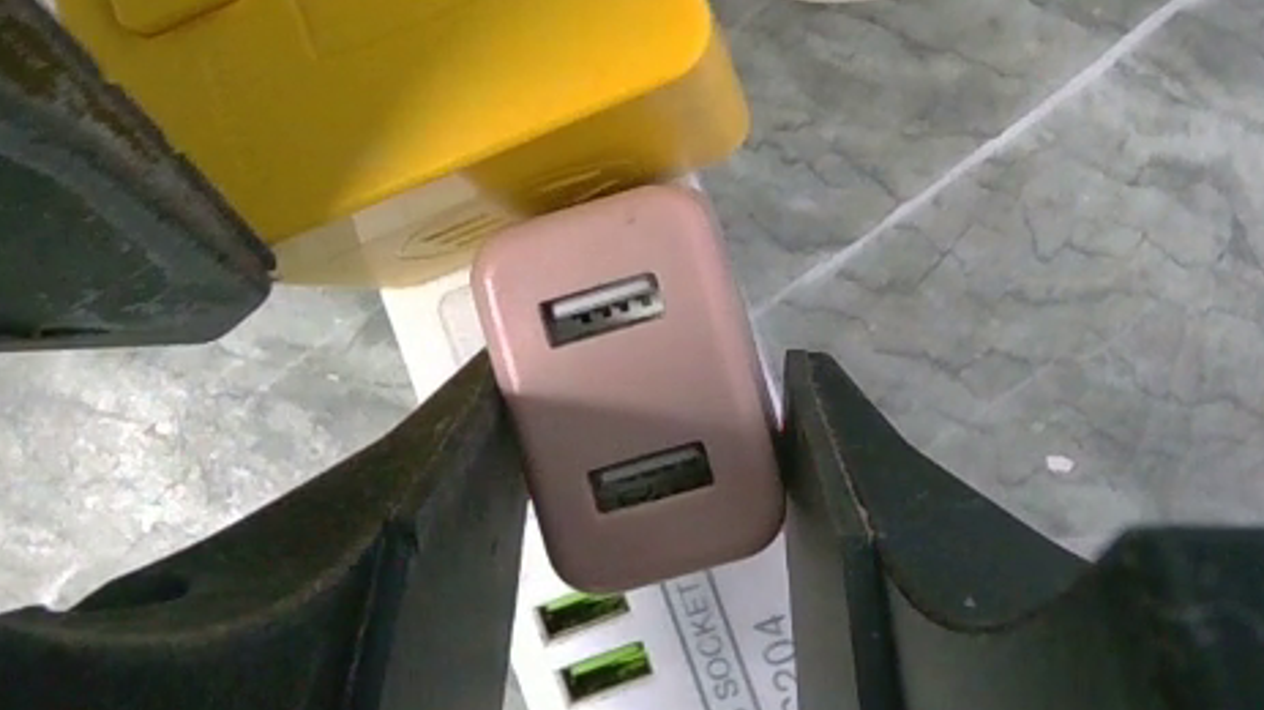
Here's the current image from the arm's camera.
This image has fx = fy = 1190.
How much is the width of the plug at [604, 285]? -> Just about 0.026 m.
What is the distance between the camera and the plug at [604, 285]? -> I'd estimate 0.121 m.
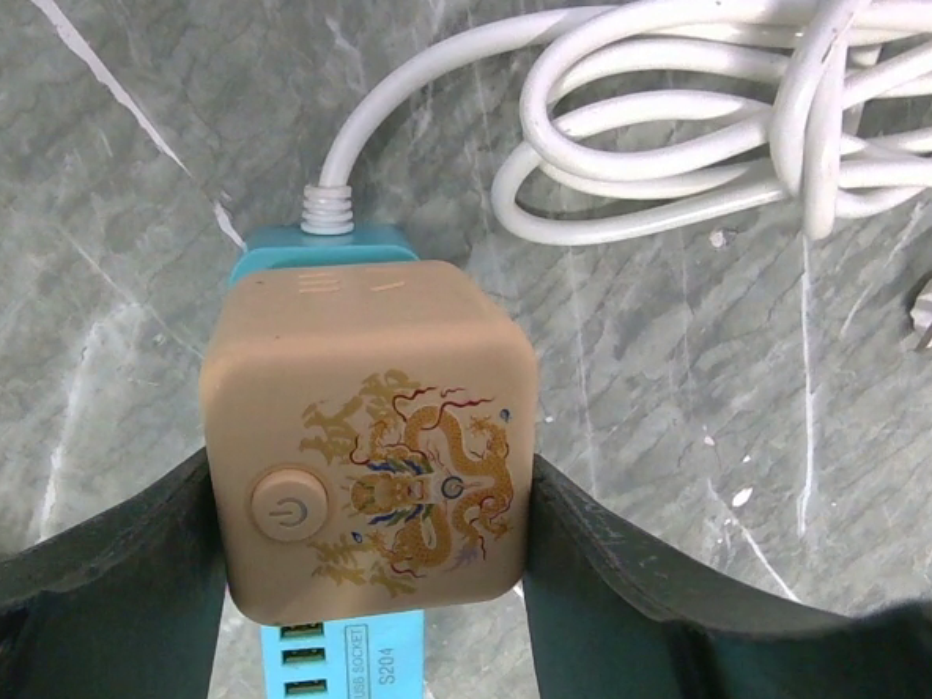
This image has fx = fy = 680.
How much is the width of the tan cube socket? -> Just about 0.055 m.
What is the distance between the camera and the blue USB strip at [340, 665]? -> I'd estimate 0.205 m.
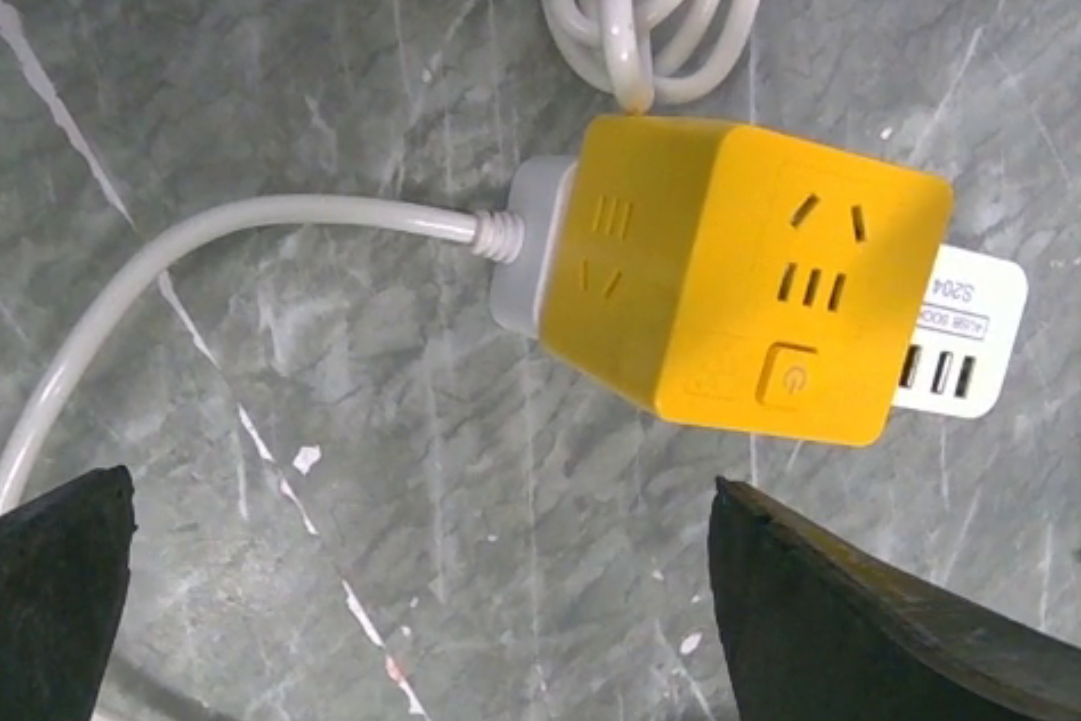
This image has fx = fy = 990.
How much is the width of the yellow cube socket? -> Just about 0.058 m.
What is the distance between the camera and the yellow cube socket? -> I'd estimate 0.189 m.
